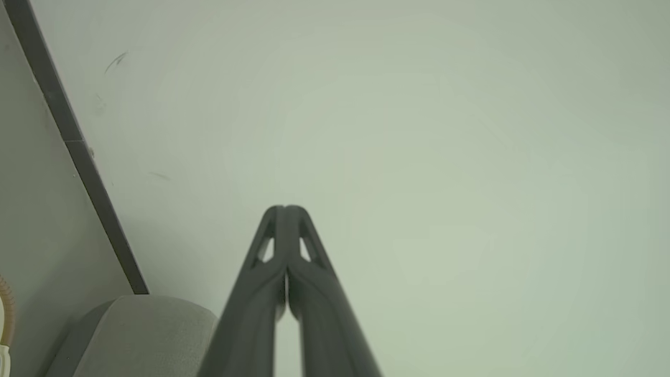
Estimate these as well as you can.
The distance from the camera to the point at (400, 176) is 23 inches.
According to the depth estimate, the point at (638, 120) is 21 inches from the camera.
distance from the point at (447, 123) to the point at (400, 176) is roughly 4 inches
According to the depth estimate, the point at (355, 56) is 19 inches from the camera.
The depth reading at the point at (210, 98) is 20 inches.
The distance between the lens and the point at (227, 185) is 23 inches.
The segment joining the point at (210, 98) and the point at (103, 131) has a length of 8 inches.
